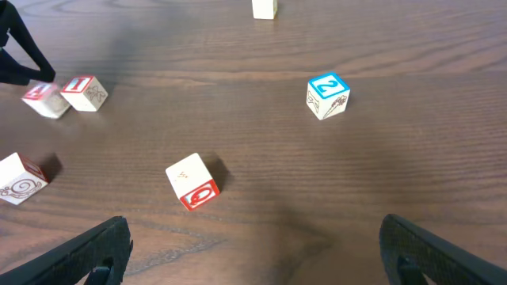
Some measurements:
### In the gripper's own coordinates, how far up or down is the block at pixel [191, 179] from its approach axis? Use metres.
Down by 0.042 meters

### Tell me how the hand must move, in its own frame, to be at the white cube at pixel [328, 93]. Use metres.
Right by 0.070 meters, then up by 0.013 meters, then forward by 0.162 meters

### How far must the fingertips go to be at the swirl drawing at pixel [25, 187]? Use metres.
0.249 meters

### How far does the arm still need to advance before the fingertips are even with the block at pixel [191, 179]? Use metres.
0.102 meters

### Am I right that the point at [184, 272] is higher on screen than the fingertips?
No

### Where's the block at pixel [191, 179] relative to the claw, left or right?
Left

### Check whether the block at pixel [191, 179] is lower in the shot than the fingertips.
No

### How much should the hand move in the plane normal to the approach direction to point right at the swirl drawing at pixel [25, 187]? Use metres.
Left by 0.208 meters, then down by 0.064 meters

